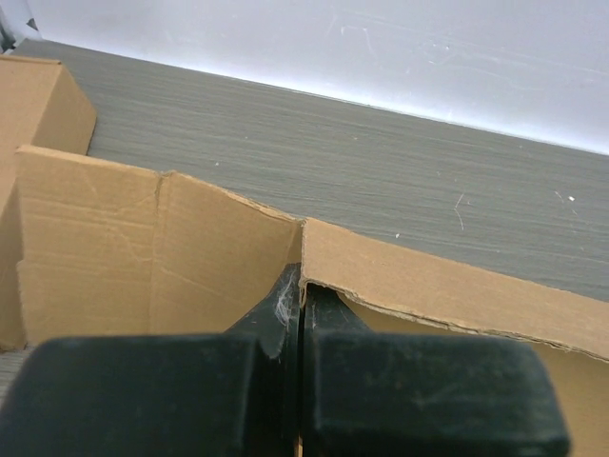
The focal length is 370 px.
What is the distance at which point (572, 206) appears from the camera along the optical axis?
1.505ft

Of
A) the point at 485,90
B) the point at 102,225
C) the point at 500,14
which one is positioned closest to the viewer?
the point at 102,225

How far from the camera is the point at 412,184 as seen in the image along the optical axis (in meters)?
0.429

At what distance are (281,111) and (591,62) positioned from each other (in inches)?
15.51

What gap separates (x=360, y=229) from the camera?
37.5cm

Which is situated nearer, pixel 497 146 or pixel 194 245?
pixel 194 245

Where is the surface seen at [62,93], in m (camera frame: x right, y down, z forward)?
(-0.224, -0.126, 0.340)

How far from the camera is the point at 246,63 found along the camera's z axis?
49.3 cm

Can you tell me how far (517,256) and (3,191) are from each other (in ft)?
1.509

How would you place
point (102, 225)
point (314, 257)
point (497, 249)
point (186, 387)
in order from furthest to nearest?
1. point (497, 249)
2. point (102, 225)
3. point (314, 257)
4. point (186, 387)

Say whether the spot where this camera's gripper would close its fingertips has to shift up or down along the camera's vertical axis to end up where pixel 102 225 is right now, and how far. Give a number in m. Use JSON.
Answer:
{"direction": "up", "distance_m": 0.019}

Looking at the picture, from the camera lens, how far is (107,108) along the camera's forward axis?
0.412 m

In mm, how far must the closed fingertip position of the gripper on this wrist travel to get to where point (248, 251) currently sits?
25

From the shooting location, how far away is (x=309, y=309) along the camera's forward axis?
0.330ft

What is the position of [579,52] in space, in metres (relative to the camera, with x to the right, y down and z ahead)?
(0.339, -0.218, 0.454)

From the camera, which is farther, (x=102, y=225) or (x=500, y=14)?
(x=500, y=14)

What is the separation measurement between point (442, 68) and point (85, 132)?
0.429m

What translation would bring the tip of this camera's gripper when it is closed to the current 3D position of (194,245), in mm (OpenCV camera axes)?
(-44, -11, 7)

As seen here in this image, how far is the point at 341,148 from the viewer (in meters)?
0.443

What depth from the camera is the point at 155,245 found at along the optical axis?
6.08 inches

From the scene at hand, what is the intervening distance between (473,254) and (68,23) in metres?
0.565

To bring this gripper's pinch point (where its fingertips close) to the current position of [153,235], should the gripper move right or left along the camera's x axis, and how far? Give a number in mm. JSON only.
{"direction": "left", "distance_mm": 60}

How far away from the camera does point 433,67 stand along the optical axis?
1.576ft

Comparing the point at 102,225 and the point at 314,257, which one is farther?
the point at 102,225

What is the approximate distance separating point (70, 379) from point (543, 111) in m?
0.632

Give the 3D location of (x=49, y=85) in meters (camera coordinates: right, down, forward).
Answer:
(-0.228, -0.129, 0.329)

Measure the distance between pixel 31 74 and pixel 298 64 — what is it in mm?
297
